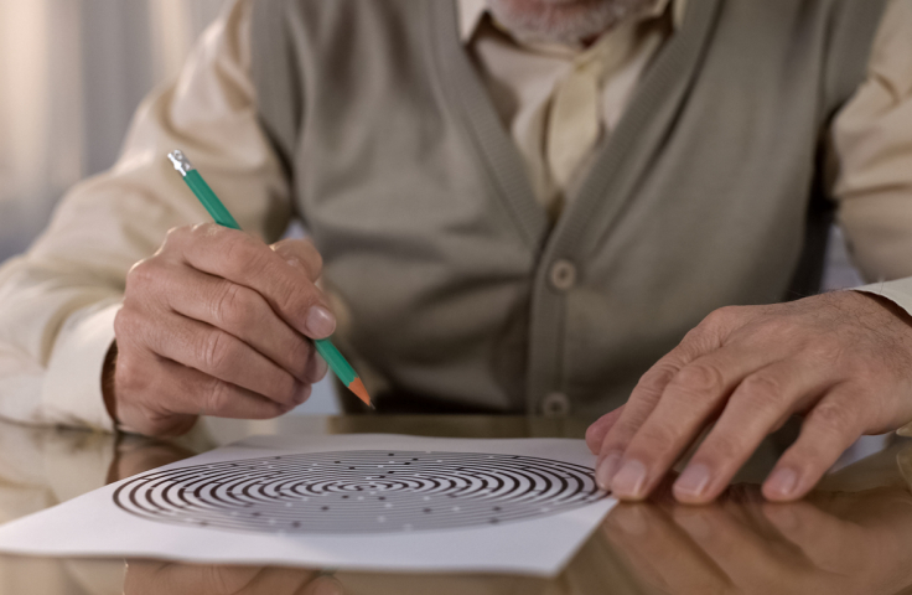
### How far away does the green pencil at column 232, row 223 sit from the point where this was shot?
529 millimeters

